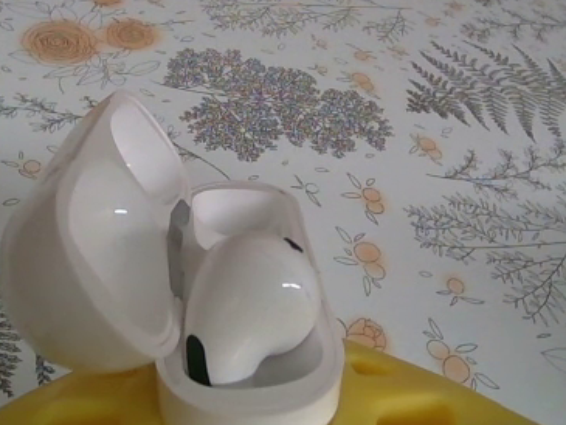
camera distance: the spot at (186,162) less than the spot at (219,58)? Return a boolean.
True

Report the depth value at the spot at (103,44). Give it in cm.
32.8 centimeters

Is the gap between the camera and the spot at (338,179) smaller than 64 centimeters? Return a boolean.
True

Is the spot at (86,362) set back farther from the camera than the spot at (132,141)? Return a boolean.
False

is the spot at (129,34) closer than 70 centimeters to the camera
Return a boolean.
True

Report the point-to-point distance between the spot at (129,34) and the spot at (338,179). Give it in cm.
14.8 centimeters

